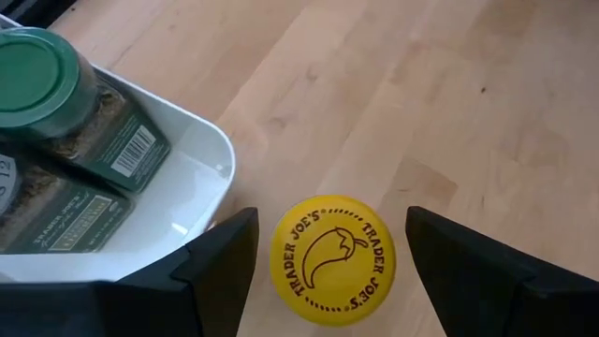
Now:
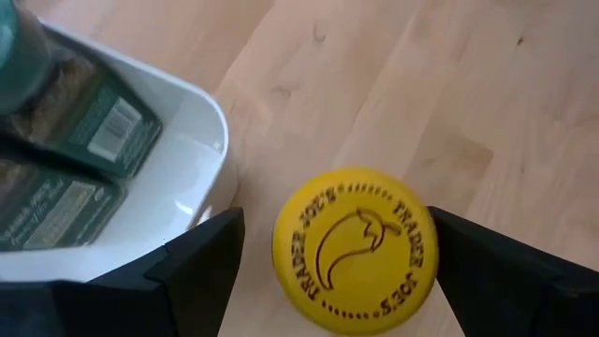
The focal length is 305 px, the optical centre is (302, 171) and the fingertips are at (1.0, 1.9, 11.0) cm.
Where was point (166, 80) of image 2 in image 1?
[181, 112]
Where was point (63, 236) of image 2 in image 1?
[78, 241]
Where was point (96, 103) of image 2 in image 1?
[124, 129]
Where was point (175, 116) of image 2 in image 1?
[181, 140]
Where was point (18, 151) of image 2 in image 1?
[59, 167]
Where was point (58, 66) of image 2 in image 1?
[100, 100]
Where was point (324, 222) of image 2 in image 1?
[309, 236]
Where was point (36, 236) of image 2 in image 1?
[61, 240]
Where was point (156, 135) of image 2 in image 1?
[164, 155]
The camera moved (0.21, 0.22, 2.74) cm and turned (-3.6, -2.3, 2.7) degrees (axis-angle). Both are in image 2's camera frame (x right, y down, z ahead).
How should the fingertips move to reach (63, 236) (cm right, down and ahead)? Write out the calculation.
Match in image 1: (78, 241)
Lens distortion: small
Without the rotation = (78, 241) rotated by (3.6, 2.3, -2.7) degrees = (102, 229)
Shift in x = 102 − 63 = 39 px
Pixels from centre = 102 − 302 = -200 px
Depth = (focal length × move right − pixels from centre × move ahead) / shift = (305 × 0.21 − (-200) × 2.74) / 39 = (64.05 − (-548)) / 39 = 612.05 / 39 = 15.7 cm
Right of the camera ≈ -12.5 cm
Down from the camera ≈ 3.4 cm
Offset = (right, down, depth) − fingertips = (-12.5, 3.4, 15.7) − (1.0, 1.9, 11.0) = (-13.5, 1.5, 4.7) cm
Would closing now pinch that exact spot? no
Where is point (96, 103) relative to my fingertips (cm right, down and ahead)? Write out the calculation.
Match in image 1: (124, 129)
Lens distortion: small
Without the rotation = (124, 129) rotated by (3.6, 2.3, -2.7) degrees = (136, 119)
Shift in x = 136 − 96 = 40 px
Pixels from centre = 136 − 302 = -166 px
Depth = (focal length × move right − pixels from centre × move ahead) / shift = (305 × 0.21 − (-166) × 2.74) / 40 = (64.05 − (-454.84)) / 40 = 518.89 / 40 = 13.0 cm
Right of the camera ≈ -8.9 cm
Down from the camera ≈ -3.0 cm
Offset = (right, down, depth) − fingertips = (-8.9, -3.0, 13.0) − (1.0, 1.9, 11.0) = (-9.9, -4.9, 2.0) cm
Would closing now pinch that exact spot? no
